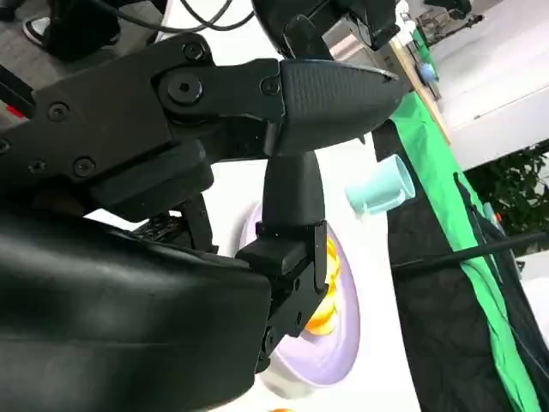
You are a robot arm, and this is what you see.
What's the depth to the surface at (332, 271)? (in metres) 0.353 metres.
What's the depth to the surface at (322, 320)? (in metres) 0.315 metres.
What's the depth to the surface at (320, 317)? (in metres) 0.313 metres.
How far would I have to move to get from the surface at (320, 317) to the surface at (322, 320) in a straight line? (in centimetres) 0.5 centimetres.
